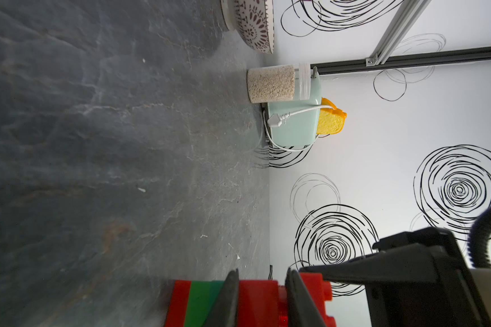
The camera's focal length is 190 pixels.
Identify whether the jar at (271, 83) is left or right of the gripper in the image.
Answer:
right
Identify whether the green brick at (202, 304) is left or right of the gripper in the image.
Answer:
left
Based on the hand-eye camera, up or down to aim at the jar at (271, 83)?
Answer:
up
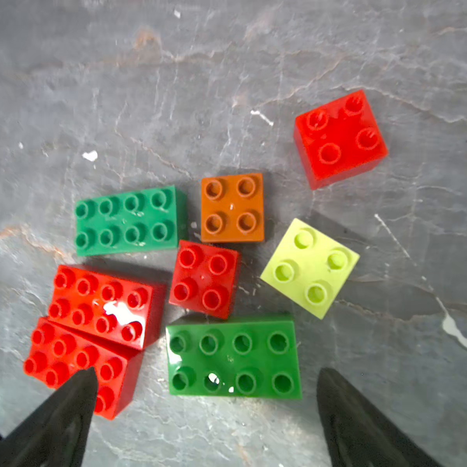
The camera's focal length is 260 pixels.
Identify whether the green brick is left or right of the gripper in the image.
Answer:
right
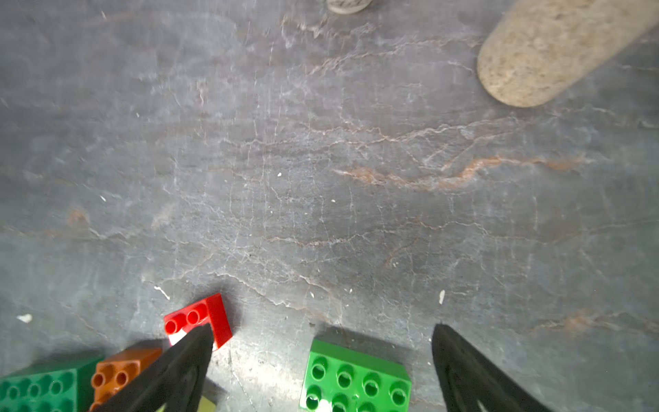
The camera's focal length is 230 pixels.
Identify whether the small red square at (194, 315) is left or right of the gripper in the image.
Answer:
left
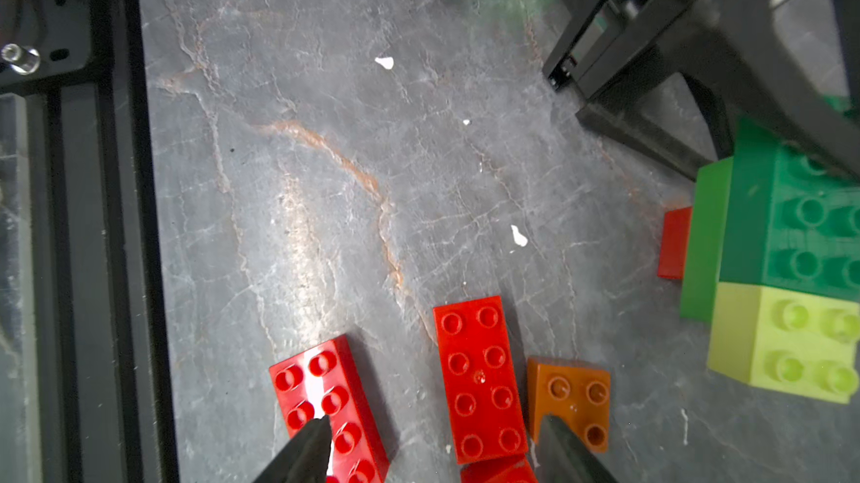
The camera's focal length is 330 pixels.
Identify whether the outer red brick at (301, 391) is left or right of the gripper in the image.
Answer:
left
